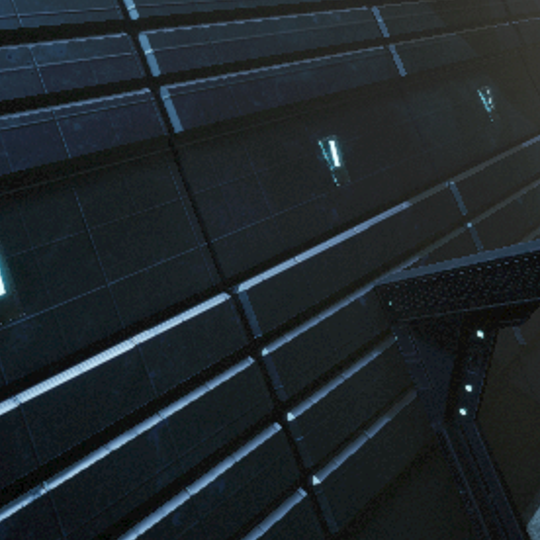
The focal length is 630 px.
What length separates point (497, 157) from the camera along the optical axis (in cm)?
1443

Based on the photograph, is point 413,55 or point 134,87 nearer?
point 134,87

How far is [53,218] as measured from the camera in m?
7.98

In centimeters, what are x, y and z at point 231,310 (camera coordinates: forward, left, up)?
(914, 54, -48)

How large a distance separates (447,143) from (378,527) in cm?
756

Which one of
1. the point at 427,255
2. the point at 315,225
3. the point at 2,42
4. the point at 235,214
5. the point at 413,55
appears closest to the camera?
the point at 2,42

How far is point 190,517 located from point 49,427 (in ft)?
6.85

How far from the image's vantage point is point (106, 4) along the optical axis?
28.3 feet

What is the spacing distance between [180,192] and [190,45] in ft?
7.88

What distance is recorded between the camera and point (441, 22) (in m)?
14.1

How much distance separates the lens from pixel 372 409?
1044 centimetres

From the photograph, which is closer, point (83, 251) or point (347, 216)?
point (83, 251)

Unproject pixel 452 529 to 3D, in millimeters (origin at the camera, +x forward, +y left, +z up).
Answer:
(11345, -2963, -4015)

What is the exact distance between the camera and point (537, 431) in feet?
43.7

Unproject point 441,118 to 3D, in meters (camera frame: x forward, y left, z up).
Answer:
(13.62, -3.84, 3.41)

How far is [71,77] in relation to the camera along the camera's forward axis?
8.13 metres

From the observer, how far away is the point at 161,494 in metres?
8.21

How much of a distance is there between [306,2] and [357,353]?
6460 mm

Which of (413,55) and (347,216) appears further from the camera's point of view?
(413,55)

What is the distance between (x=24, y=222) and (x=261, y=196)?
375cm

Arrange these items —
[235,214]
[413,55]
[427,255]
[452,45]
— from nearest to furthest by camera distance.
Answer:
1. [235,214]
2. [427,255]
3. [413,55]
4. [452,45]

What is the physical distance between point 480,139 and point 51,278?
1052cm

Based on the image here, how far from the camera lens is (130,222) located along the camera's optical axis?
28.3 ft
